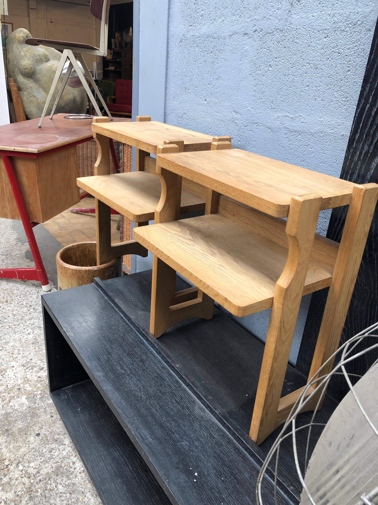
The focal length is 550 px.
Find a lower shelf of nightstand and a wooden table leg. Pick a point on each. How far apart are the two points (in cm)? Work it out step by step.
Lower shelf of nightstand: at (226, 261), depth ~ 134.1 cm
Wooden table leg: at (284, 313), depth ~ 120.5 cm
Offset across the image ~ 16.0 cm
Depth offset = 134.1 - 120.5 = 13.6 cm
Distance = sqrt(offset across the image**2 + depth offset**2) = sqrt(16.0**2 + 13.6**2) = 21.0 cm
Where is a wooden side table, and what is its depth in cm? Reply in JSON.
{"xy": [137, 183], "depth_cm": 186.8}
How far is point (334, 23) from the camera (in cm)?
139.2
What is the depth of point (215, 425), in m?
1.400
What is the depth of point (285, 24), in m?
1.506
